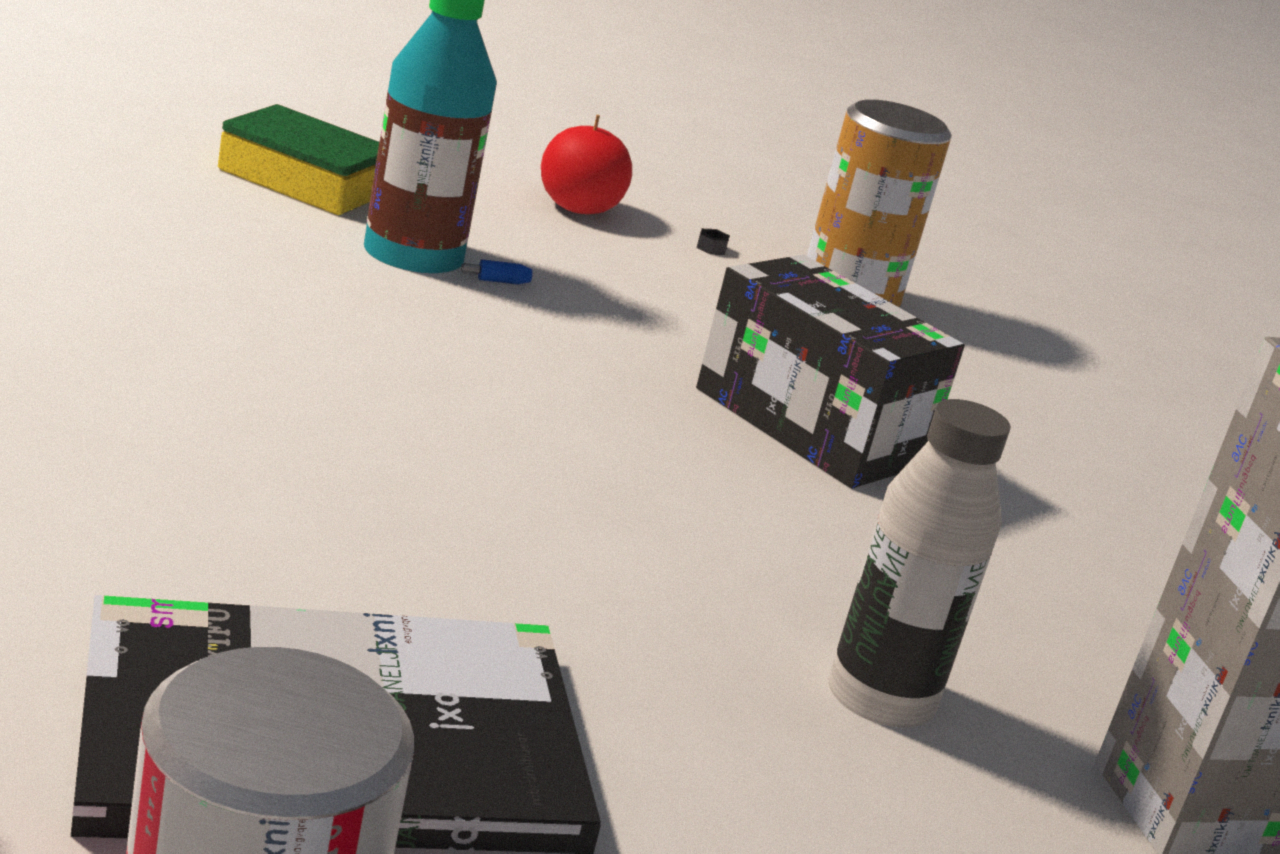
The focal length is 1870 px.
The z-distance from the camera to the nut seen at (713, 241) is 1.204 metres.
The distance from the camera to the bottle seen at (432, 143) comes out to 1.046 metres.
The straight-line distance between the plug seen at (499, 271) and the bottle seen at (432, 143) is 0.086 metres.
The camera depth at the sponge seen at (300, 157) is 1.127 metres.
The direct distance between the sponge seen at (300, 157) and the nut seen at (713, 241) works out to 0.267 metres.
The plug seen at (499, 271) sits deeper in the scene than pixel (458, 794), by 0.436 metres.
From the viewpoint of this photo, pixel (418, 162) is 1.051 metres away.
